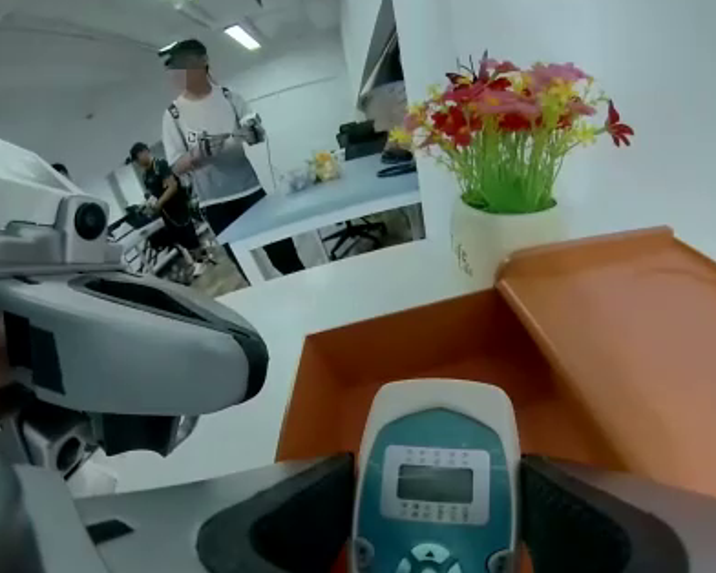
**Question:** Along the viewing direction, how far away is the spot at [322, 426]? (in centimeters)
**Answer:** 14.5

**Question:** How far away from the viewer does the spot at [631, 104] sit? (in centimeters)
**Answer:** 20.0

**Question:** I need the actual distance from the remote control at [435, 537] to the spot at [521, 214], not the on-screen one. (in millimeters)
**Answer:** 208

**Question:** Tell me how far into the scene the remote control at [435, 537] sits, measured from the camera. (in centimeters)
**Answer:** 5.9

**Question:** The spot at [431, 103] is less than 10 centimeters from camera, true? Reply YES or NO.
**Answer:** NO

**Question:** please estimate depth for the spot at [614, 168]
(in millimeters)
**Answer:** 255

